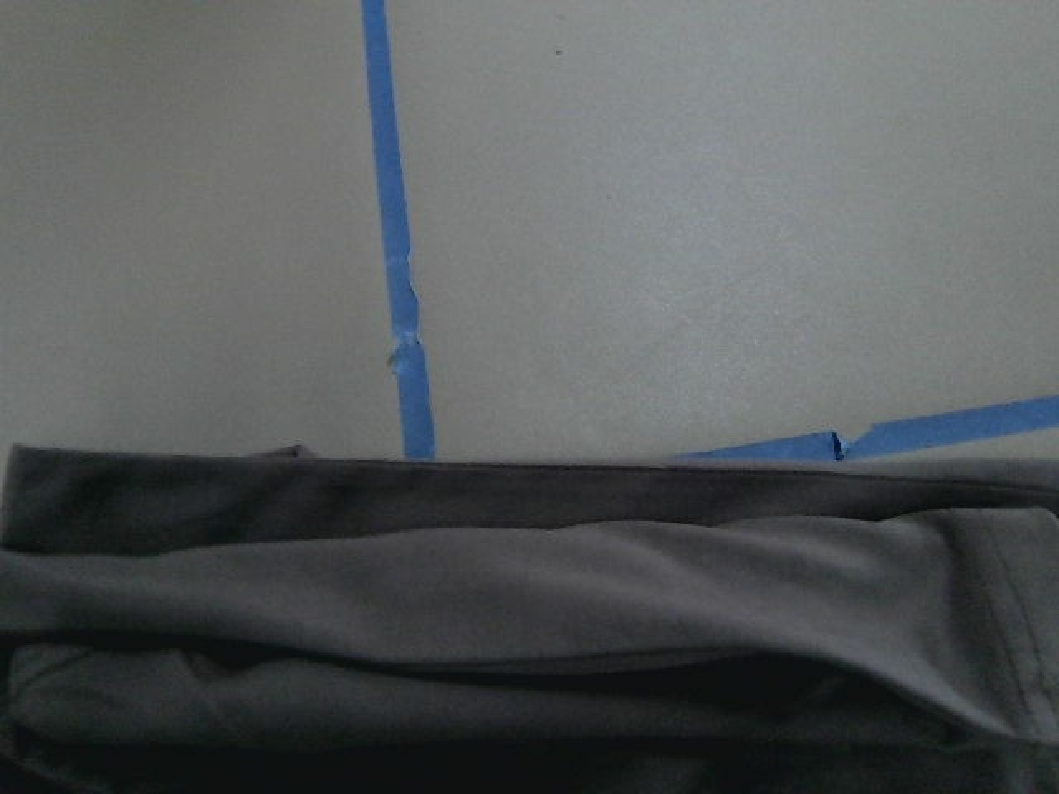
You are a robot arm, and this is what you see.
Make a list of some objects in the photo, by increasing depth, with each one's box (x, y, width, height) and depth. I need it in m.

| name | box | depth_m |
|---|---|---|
| dark gray cloth | [0, 447, 1059, 347] | 0.198 |
| blue tape strip | [682, 395, 377, 67] | 0.239 |
| blue tape strip | [362, 0, 73, 458] | 0.270 |

